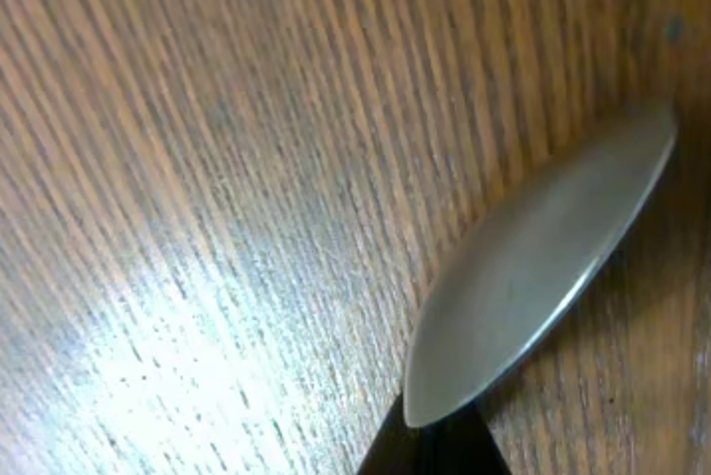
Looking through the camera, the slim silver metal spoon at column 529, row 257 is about 74 mm away.
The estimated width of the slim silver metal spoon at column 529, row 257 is 14 mm.
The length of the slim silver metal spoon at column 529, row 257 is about 49 mm.
